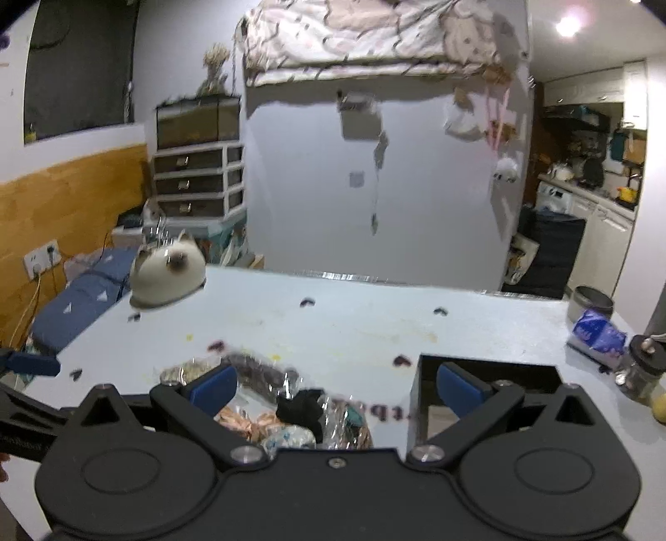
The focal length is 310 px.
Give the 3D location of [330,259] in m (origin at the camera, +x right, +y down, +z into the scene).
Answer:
(-0.039, -0.129, 1.329)

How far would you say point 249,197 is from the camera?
49.71 inches

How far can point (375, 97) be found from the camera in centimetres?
98.7

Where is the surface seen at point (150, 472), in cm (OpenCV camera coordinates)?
(-3.6, 3.5, 4.3)

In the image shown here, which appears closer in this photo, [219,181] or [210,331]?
[210,331]

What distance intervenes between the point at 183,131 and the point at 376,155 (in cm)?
75.7

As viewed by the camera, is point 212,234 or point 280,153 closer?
point 212,234

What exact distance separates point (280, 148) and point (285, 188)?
169mm

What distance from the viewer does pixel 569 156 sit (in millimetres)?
2411

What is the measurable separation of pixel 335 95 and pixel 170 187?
0.72m

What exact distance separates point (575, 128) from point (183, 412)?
143.96 inches

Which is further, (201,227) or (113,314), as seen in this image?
(201,227)

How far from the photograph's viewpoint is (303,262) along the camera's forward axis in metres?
1.36

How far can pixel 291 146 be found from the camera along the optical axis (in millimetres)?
1135

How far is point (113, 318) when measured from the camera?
506 millimetres

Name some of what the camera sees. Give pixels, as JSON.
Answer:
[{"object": "black box", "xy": [487, 375]}]

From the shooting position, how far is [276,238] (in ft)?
4.37

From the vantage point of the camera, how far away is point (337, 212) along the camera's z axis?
123.6 centimetres
